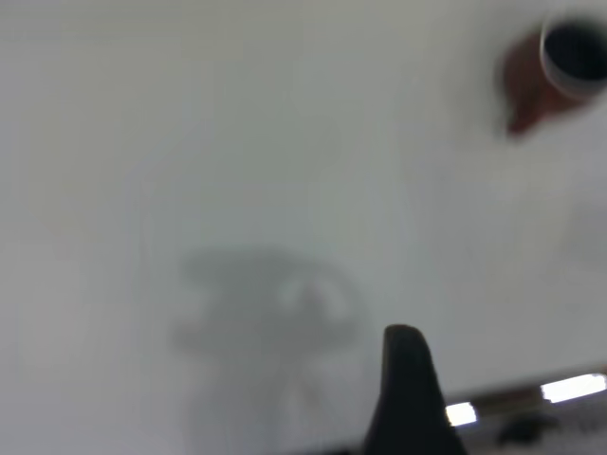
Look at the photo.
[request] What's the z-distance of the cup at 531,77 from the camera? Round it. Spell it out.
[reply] fifty-one centimetres
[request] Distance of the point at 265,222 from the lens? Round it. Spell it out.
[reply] fifty-seven centimetres
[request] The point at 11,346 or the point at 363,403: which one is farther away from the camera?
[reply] the point at 11,346
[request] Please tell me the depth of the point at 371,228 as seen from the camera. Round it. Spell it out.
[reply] fifty-seven centimetres
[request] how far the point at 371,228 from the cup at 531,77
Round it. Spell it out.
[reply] twenty centimetres
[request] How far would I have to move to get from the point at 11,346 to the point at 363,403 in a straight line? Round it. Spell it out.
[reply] fifty-six centimetres
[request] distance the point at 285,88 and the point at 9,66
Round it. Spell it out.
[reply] twenty-seven centimetres
